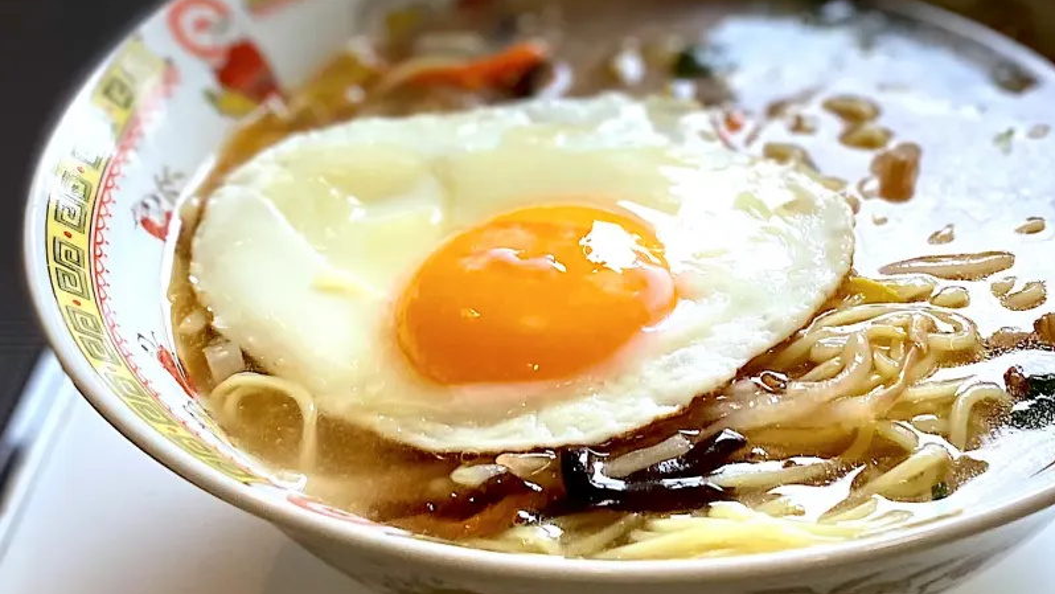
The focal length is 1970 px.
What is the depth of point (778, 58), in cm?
35.6
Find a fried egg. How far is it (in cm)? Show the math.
Pixel: (513, 269)
Endpoints: (196, 279), (852, 253)
Size in the image = sqrt((852 - 196)^2 + (279 - 253)^2) = 657 px
True size: about 10.0 cm
Distance from the camera = focal length * true size / size in the image = 1970 * 10.0 / 657 = 30.0 cm
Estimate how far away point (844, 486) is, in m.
0.274
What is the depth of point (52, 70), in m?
0.423
